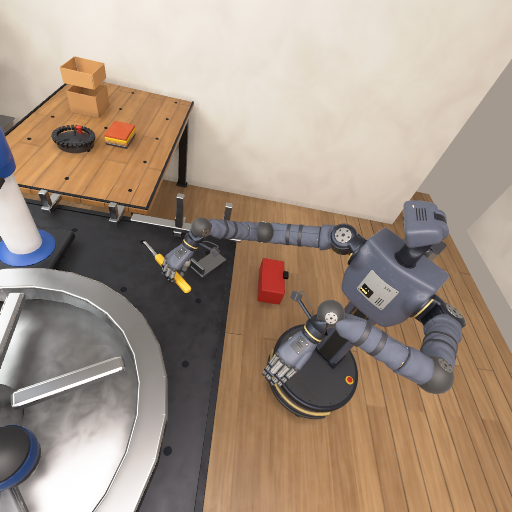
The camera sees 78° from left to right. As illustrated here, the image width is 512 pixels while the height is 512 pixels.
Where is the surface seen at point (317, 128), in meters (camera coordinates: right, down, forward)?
(0.520, -1.078, 2.657)

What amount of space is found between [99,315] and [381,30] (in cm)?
245.5

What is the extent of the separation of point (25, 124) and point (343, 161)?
2.405 m

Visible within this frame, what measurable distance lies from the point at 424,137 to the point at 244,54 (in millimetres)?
1629

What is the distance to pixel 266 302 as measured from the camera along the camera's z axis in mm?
2400

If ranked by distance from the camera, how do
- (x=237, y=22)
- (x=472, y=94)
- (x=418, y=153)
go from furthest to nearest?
(x=418, y=153) → (x=472, y=94) → (x=237, y=22)

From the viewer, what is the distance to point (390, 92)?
2417mm

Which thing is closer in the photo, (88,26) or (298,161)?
(88,26)

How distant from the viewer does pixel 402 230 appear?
337.3 cm

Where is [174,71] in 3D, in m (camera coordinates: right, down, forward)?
(-0.618, -1.398, 2.381)

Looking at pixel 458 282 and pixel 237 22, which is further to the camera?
pixel 458 282

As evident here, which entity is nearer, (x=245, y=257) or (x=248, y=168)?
(x=245, y=257)

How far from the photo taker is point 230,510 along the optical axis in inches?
61.54

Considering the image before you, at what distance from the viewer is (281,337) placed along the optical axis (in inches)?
76.96

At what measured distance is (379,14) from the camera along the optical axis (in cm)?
206.5

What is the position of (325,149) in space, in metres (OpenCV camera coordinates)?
(0.618, -0.947, 2.796)

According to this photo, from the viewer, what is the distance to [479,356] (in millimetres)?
2490

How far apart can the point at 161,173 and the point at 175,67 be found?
105.7 cm

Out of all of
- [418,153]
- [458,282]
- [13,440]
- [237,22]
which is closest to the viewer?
[13,440]

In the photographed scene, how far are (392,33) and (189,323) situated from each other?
2.321 metres

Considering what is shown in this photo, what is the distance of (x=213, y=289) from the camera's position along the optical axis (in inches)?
54.55

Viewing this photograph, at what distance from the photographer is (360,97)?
96.66 inches

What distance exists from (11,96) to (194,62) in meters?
1.578
